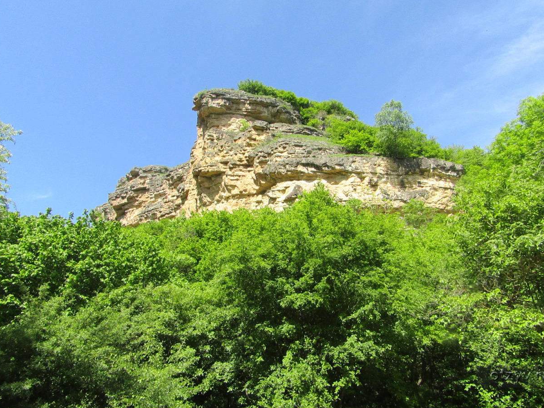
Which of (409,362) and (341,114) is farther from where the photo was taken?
(341,114)

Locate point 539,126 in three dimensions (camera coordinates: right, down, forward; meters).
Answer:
(15.22, -4.42, 20.12)

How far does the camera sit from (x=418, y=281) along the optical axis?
14.3m

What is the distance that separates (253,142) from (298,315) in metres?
25.8

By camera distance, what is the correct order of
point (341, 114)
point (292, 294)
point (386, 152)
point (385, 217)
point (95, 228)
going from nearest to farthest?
point (292, 294) < point (95, 228) < point (385, 217) < point (386, 152) < point (341, 114)

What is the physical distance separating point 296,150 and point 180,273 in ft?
58.7

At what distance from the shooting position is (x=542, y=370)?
9626 mm

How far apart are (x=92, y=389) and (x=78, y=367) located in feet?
2.35

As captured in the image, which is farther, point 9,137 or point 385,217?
point 385,217

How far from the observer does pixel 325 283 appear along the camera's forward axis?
429 inches

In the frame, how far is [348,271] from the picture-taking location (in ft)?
37.6

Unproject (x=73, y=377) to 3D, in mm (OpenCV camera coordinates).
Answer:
(-5080, 4435, 9259)

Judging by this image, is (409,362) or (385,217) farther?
(385,217)

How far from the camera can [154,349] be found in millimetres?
10889

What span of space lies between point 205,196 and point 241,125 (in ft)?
28.5

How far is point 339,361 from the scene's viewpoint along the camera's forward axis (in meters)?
10.4

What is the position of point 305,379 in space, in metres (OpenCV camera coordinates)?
(0.92, 4.88, 10.00)

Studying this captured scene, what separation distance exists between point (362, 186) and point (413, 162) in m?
5.30

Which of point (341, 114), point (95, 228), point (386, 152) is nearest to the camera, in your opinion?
point (95, 228)

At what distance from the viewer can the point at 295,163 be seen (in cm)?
3037

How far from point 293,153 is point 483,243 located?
75.4 ft

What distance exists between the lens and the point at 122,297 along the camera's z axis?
1291 cm

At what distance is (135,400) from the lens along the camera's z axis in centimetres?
884
